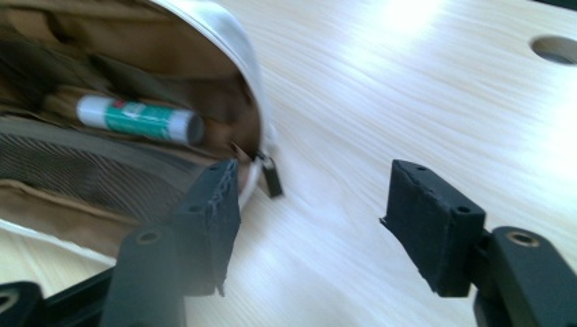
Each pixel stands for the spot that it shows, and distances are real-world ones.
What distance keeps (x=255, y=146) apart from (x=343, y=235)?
79mm

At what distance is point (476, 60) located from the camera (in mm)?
284

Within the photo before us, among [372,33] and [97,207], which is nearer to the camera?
[97,207]

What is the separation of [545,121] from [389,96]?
0.120 m

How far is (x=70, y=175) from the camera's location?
0.183 m

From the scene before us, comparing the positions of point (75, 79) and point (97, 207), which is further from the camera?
point (75, 79)

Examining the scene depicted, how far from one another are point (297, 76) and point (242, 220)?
15.5 centimetres

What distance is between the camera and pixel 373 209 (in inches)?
7.69

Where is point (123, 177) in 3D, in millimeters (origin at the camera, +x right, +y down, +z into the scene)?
(-95, 8, 170)

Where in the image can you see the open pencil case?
(128,136)

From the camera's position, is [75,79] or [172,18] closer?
[172,18]

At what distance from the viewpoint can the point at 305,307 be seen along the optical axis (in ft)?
0.533

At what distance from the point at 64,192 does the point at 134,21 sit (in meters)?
0.124

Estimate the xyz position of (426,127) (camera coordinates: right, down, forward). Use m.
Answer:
(0.112, -0.030, 0.236)

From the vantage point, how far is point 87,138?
17.1 cm

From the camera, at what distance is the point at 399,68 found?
0.283 metres

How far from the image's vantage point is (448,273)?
0.076 m

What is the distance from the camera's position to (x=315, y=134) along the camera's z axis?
23.8 centimetres
